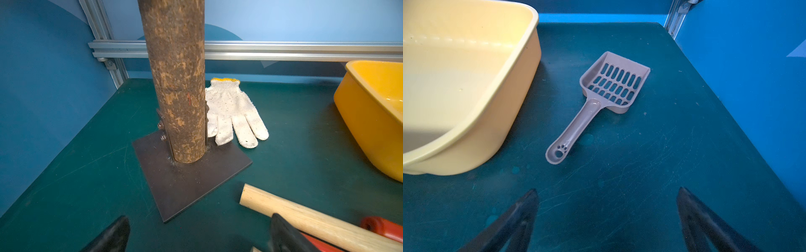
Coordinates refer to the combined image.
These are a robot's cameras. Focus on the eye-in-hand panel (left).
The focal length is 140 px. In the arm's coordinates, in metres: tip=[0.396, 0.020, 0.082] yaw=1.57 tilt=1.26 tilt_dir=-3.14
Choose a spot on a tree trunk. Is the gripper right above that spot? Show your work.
Tree trunk: pixel (174, 87)
Where the gripper would land: (199, 241)
Offset right in the picture ~ -0.022 m
Offset up in the picture ~ 0.085 m
Picture right, in the arm's axes = (cos(yaw), sin(yaw)) = (cos(1.57), sin(1.57)) = (0.001, 1.000)
Picture up, in the arm's axes = (-sin(yaw), cos(yaw)) = (-1.000, 0.001)
Move = offset right * picture right + offset up * picture up = -0.022 * (0.001, 1.000) + 0.085 * (-1.000, 0.001) = (-0.085, -0.022) m
Target = tip + move = (0.396, 0.020) + (-0.085, -0.022) = (0.311, -0.002) m
Length of the move = sqrt((-0.085)**2 + (-0.022)**2) = 0.088 m
Lined up (within 0.02 m)? 0.088 >= 0.02, so no
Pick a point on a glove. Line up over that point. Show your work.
Glove: pixel (231, 113)
Where the gripper would land: (199, 241)
Offset right in the picture ~ 0.063 m
Offset up in the picture ~ 0.193 m
Picture right, in the arm's axes = (cos(yaw), sin(yaw)) = (cos(1.57), sin(1.57)) = (0.001, 1.000)
Picture up, in the arm's axes = (-sin(yaw), cos(yaw)) = (-1.000, 0.001)
Move = offset right * picture right + offset up * picture up = 0.063 * (0.001, 1.000) + 0.193 * (-1.000, 0.001) = (-0.193, 0.063) m
Target = tip + move = (0.396, 0.020) + (-0.193, 0.063) = (0.203, 0.083) m
Length of the move = sqrt((-0.193)**2 + 0.063**2) = 0.203 m
Lined up before moving (within 0.02 m)? 0.203 >= 0.02, so no
